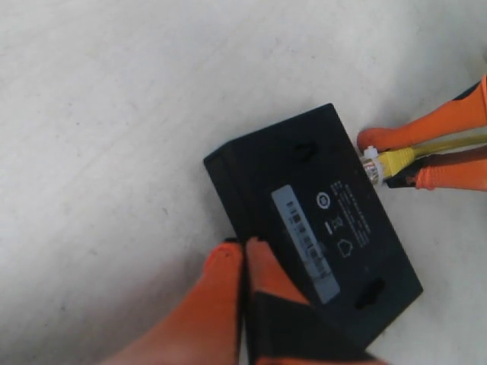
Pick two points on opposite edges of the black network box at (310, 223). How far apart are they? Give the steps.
Actual span: about 7.2 cm
Endpoints: (264, 129), (369, 343)
Span in pixels = sqrt((369 - 264)^2 + (343 - 129)^2) = 238 px
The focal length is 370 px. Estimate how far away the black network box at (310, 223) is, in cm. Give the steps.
Distance = focal length * actual span / span in pixels = 370 * 7.2 / 238 = 11.2 cm
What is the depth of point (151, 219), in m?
0.113
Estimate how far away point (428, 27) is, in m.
0.225
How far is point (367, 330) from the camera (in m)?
0.114
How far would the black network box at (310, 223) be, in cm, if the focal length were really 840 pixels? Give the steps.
Distance = focal length * actual span / span in pixels = 840 * 7.2 / 238 = 25.4 cm
